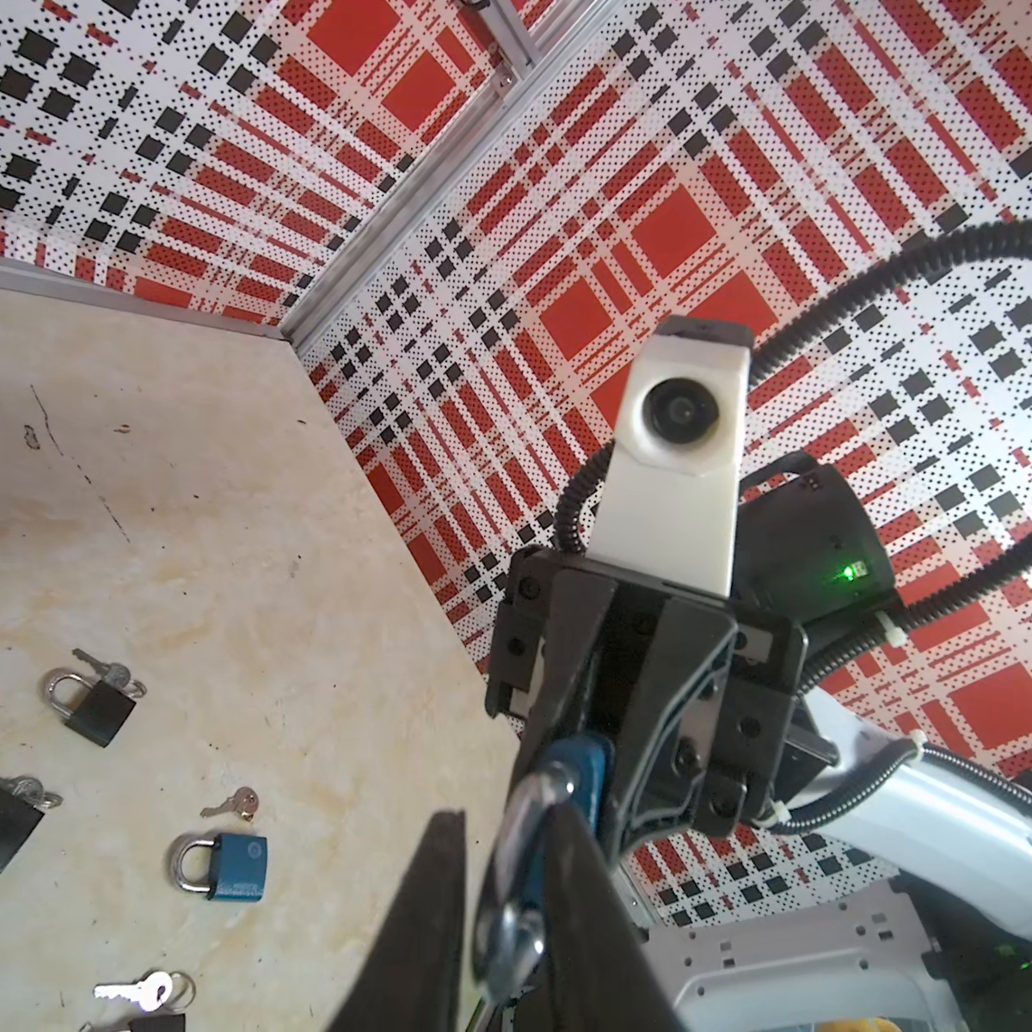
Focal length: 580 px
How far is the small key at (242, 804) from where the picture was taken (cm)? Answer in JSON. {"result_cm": 42.8}
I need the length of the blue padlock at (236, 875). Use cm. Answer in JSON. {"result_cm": 5.9}
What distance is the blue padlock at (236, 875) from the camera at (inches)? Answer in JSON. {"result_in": 15.2}
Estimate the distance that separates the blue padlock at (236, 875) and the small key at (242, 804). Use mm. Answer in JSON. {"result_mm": 51}
